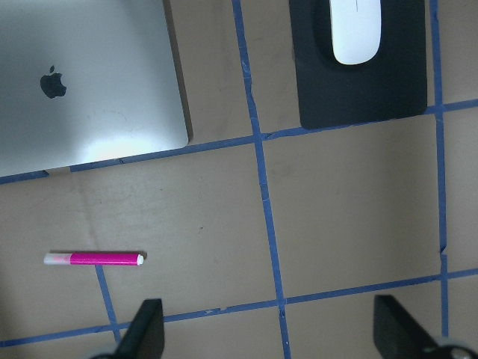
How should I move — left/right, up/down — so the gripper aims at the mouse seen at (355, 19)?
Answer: Right: 4.8 inches / up: 8.5 inches.
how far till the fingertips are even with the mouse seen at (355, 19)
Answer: Roughly 10.5 inches.
